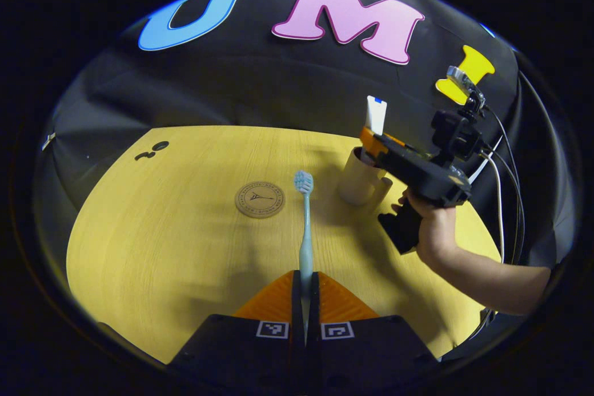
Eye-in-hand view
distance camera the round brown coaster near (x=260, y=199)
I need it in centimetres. about 31 centimetres
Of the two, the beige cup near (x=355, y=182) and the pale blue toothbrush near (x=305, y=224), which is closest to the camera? the pale blue toothbrush
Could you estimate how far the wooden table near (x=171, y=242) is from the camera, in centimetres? about 21 centimetres
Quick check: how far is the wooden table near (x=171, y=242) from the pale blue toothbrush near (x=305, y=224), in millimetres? about 215 millimetres
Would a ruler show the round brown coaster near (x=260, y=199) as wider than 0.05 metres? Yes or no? yes
